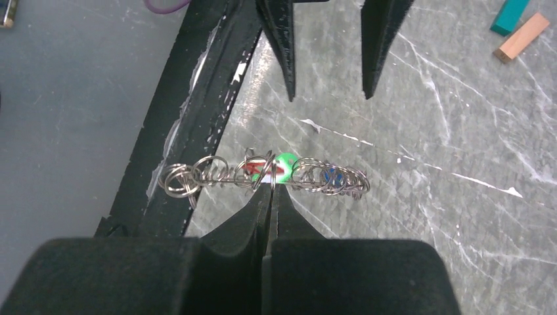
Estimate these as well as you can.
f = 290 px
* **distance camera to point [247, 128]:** 42.4 centimeters
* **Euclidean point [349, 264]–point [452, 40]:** 48.9 centimeters
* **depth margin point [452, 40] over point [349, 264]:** 38.4 centimeters
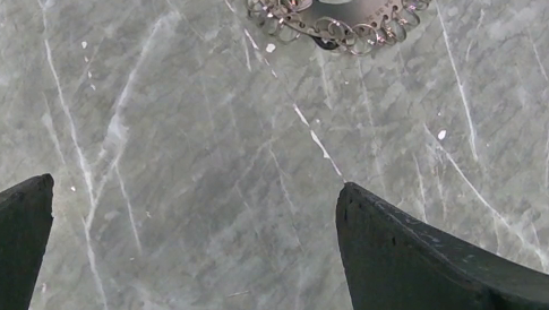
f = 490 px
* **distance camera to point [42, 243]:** 13.7 centimeters
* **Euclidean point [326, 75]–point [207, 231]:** 13.9 centimeters
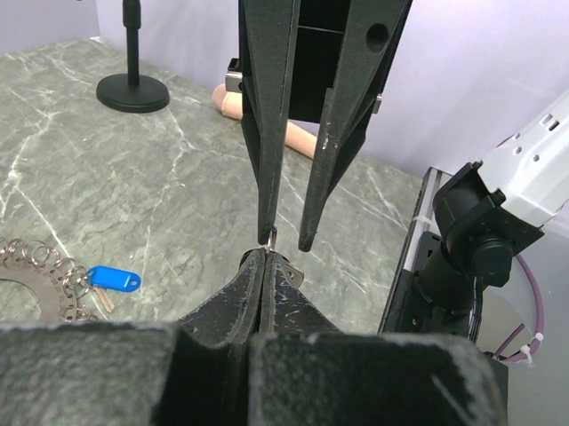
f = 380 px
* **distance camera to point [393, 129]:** 64.4 centimeters
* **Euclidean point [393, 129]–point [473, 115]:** 12.2 centimeters
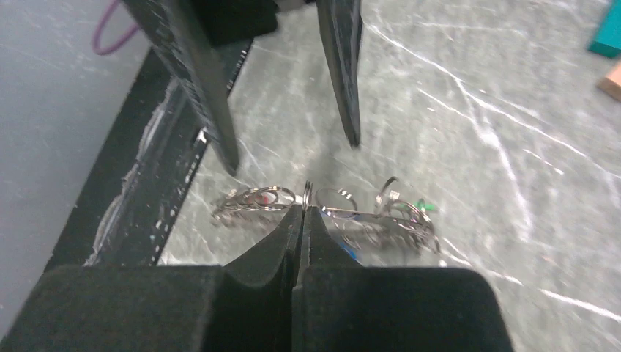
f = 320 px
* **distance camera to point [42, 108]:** 38.4 centimeters
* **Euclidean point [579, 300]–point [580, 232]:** 5.4 centimeters
